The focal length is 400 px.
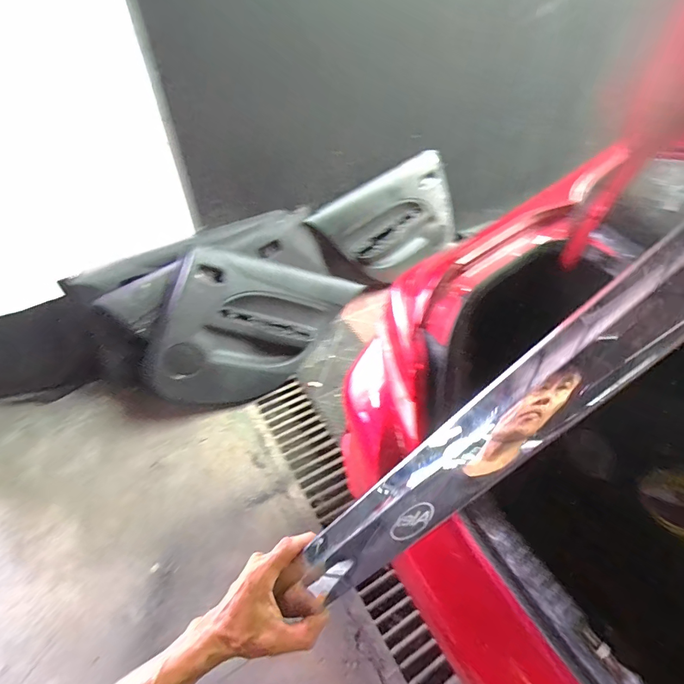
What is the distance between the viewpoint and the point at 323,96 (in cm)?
174.2

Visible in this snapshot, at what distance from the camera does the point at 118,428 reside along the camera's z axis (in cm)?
163.2

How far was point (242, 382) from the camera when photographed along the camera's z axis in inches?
68.05

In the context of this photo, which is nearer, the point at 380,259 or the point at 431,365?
the point at 431,365

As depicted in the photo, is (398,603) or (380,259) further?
(380,259)

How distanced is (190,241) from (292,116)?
68.3 cm

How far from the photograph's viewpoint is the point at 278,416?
175.4 centimetres

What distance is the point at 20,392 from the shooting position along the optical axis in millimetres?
1670

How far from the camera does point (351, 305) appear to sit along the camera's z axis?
6.828ft

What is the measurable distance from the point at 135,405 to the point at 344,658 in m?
1.20

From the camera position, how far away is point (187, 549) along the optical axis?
1.38 metres

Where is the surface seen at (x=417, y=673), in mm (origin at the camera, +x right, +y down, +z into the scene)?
(228, 999, 1193)

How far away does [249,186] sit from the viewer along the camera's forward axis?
1675 millimetres

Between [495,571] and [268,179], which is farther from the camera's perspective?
[268,179]

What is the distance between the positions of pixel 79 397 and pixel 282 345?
91.7 centimetres

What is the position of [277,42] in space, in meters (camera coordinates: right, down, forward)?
(-0.253, -1.174, 1.556)

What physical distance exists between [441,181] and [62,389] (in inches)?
79.85

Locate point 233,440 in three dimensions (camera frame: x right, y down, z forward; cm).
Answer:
(-44.7, 40.7, 163.5)

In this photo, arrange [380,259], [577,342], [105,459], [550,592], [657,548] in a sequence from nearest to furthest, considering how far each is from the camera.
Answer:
[577,342] → [550,592] → [657,548] → [105,459] → [380,259]

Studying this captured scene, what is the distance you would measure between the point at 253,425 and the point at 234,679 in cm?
83.3

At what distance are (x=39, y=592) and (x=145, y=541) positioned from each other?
13.25 inches

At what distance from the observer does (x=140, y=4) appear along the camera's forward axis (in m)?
1.15

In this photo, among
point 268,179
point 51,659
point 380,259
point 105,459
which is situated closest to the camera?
point 51,659
